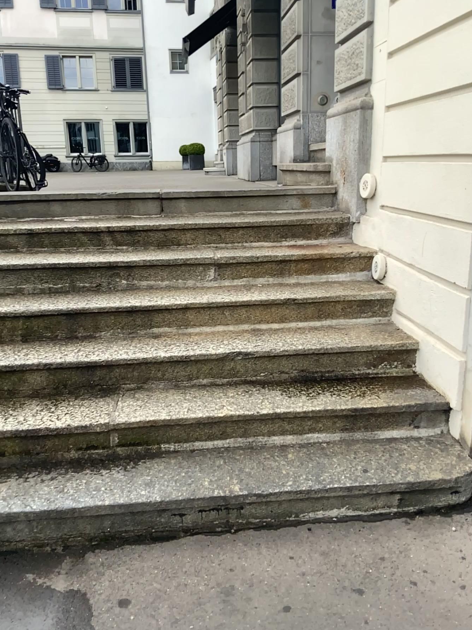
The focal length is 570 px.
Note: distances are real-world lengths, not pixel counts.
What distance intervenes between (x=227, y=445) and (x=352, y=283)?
4.15 ft

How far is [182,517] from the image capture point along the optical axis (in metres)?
2.20

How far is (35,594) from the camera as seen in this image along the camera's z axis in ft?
6.26

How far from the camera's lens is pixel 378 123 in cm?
326

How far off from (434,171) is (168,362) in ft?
5.09

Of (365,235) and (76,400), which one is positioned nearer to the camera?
(76,400)

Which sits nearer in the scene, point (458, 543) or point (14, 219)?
point (458, 543)

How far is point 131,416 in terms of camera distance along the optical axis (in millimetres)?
2563

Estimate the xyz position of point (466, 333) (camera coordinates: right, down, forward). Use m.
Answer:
(0.95, 0.08, 2.31)

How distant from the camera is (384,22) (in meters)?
3.18

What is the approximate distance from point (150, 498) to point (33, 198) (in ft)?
7.69

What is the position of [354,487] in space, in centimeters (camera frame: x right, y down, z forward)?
(47, 69, 226)

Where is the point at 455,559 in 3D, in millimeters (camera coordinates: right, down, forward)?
(779, 865, 2014)

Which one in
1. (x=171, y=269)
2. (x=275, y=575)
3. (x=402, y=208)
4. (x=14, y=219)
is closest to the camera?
(x=275, y=575)

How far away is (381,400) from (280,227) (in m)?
1.57

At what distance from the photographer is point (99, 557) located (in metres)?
2.10

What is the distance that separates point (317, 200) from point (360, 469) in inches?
89.9

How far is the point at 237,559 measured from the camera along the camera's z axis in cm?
206

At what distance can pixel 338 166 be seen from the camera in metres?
3.96

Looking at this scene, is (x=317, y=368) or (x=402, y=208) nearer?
(x=317, y=368)

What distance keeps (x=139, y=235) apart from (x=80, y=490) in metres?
1.79

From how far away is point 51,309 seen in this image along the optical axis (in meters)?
3.00

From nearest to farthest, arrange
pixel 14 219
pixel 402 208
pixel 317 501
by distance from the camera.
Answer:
pixel 317 501
pixel 402 208
pixel 14 219
